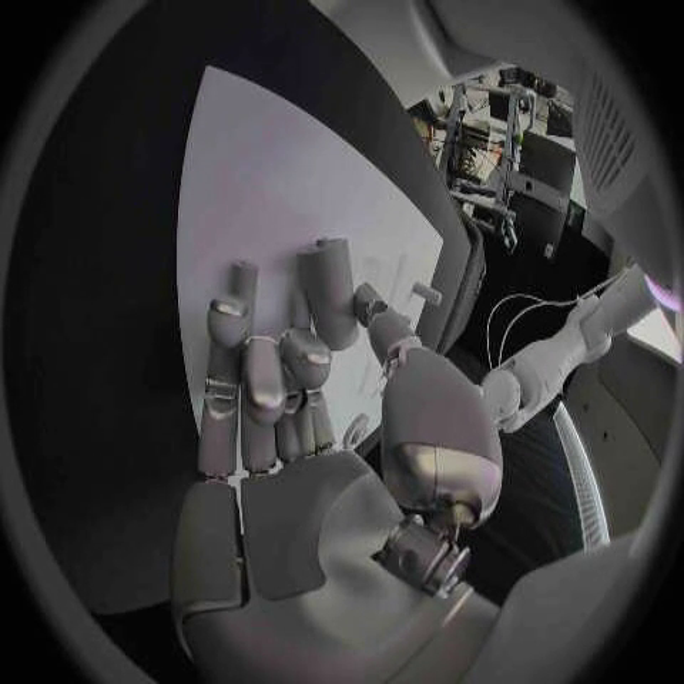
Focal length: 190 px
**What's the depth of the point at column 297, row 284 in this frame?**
around 0.131 m

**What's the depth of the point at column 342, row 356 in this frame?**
around 0.206 m

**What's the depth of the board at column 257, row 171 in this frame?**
around 0.082 m

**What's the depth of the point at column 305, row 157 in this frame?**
around 0.096 m

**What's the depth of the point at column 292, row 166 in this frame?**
around 0.093 m

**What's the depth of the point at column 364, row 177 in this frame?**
around 0.130 m

